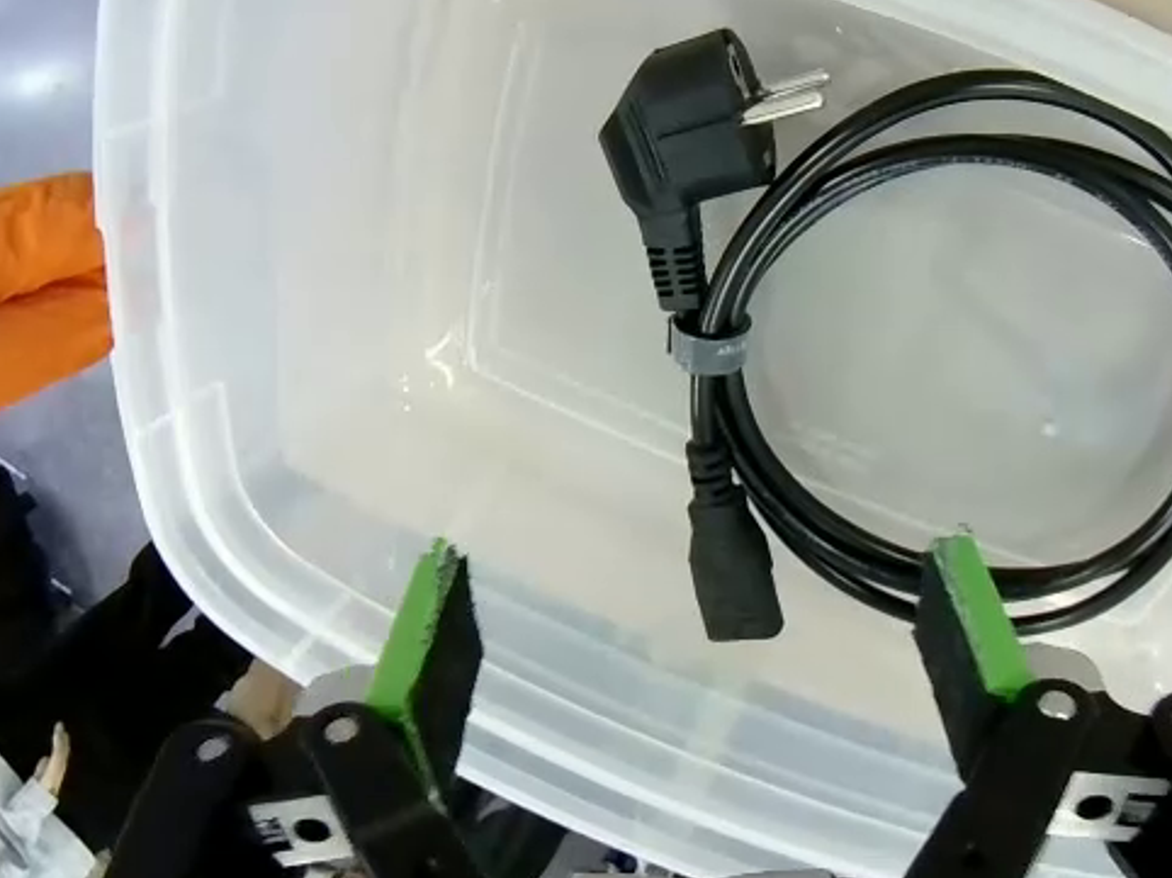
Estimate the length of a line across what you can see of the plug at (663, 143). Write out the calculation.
Actual size ≈ 3.3 cm
Endpoints: (613, 113), (741, 189)
Size in the image = √((741 − 613)² + (189 − 113)²) = 149 px
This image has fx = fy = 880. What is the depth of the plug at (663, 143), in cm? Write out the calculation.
Depth = focal length × actual size ÷ size in the image = 880 × 3.3 ÷ 149 = 19.5 cm
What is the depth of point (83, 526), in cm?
221.9
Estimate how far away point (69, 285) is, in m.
1.067
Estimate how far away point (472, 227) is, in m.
0.263
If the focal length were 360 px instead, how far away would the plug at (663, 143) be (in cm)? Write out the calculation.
Depth = focal length × actual size ÷ size in the image = 360 × 3.3 ÷ 149 = 8.0 cm
